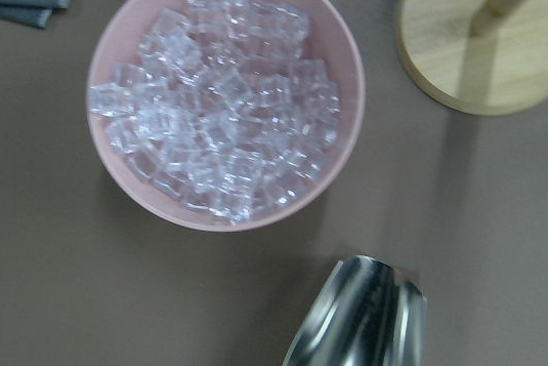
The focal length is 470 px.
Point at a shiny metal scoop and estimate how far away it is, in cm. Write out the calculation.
Location: (359, 340)
Edge pixels: (303, 322), (423, 331)
Apparent span = sqrt((423 - 303)^2 + (331 - 322)^2) = 120 px
Actual span: about 8.8 cm
Distance from the camera = focal length * actual span / apparent span = 470 * 8.8 / 120 = 34.5 cm
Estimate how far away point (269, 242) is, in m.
0.404
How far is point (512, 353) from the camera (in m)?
0.367
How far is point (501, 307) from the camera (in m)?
0.373
